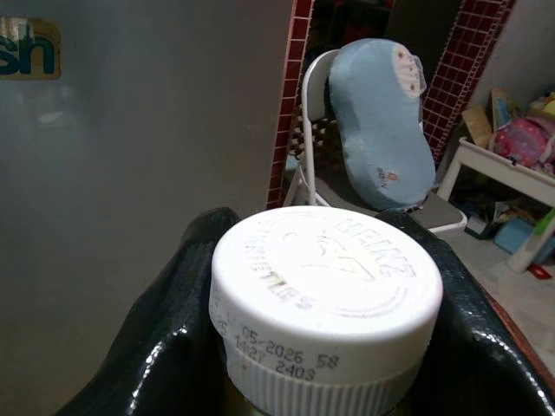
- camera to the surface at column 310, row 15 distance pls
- about 879 millimetres
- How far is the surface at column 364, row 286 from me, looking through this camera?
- about 58 millimetres
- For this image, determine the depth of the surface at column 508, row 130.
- about 1429 millimetres
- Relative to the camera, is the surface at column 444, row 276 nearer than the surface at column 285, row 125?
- yep
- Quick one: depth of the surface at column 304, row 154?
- about 946 millimetres
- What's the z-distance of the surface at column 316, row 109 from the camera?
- about 932 millimetres
